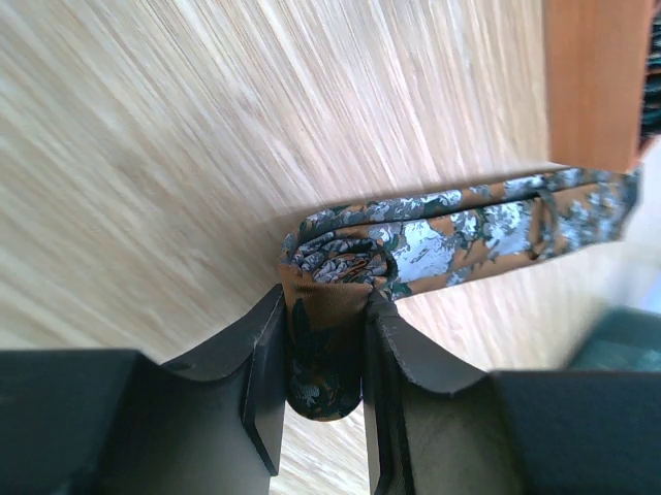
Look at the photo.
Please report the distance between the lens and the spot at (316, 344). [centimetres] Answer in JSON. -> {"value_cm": 11.6}
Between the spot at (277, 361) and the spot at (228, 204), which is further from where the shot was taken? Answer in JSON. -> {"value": "spot at (228, 204)"}
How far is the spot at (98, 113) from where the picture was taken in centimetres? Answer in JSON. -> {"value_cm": 10.4}
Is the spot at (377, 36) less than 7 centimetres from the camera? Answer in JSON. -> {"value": false}
